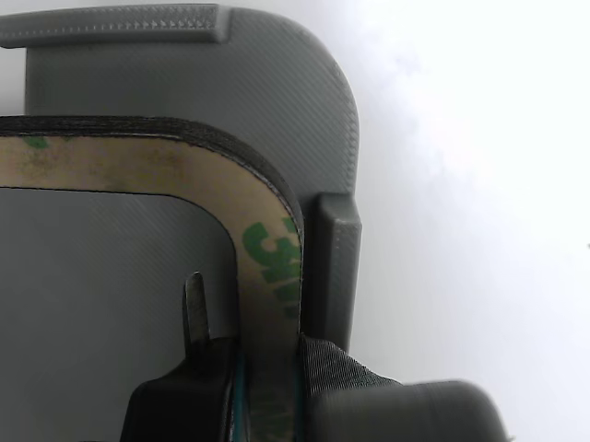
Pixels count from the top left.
Is the surface at <478, 47> nearer to the point the photo was taken from than the surface at <377, 323>?
Answer: yes
Range to the surface at <365, 97>?
Answer: Close to 19.8 cm.
I'd like the distance from the camera to the surface at <388, 39>.
Answer: About 19.2 cm.
What's the 3D distance the surface at <519, 261> to the surface at <377, 323>?
Answer: Straight line: 5.6 cm.
Judging from the image, how far is the surface at <544, 292> from the surface at <478, 47>?
Answer: About 9.3 cm apart.
Tell me how far into the scene the surface at <544, 292> sits, measured from the camera.
Answer: Close to 22.0 cm.
